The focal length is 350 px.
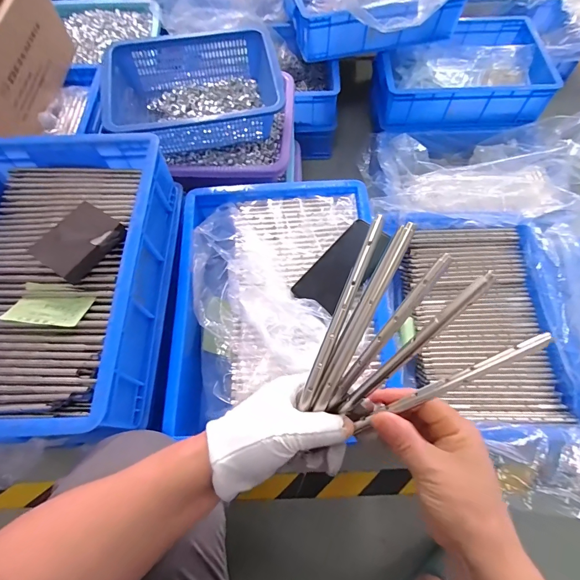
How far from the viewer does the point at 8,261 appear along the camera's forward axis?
46.5 cm

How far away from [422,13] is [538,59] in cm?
38.4

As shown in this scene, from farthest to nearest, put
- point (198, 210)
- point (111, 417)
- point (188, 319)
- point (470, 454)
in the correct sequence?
point (198, 210) → point (188, 319) → point (111, 417) → point (470, 454)

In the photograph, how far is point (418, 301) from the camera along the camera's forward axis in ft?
0.783

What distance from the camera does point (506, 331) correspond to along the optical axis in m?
0.622

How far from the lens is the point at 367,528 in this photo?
0.650m

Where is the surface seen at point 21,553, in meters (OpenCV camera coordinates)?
(-0.184, 0.180, 0.239)

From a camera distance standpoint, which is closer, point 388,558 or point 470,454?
point 470,454

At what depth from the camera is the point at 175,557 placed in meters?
0.315

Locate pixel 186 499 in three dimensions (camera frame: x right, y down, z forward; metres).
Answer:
(-0.073, 0.149, 0.249)

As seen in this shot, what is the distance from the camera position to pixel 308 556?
2.108ft

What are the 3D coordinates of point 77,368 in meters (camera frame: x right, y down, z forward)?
(-0.243, 0.090, 0.399)

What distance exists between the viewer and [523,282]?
650 millimetres

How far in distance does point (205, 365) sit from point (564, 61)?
139.6 centimetres

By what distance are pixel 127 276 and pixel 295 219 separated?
28.0 centimetres

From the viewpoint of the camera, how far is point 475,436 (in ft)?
0.803

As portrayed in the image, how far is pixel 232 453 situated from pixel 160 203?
43.4cm

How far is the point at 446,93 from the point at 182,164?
65.4cm

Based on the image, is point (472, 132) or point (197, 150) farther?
point (472, 132)

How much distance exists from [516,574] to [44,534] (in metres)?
0.312

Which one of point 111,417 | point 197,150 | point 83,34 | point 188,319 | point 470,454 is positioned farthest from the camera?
point 83,34

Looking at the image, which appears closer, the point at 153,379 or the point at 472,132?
the point at 153,379

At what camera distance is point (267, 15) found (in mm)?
1028
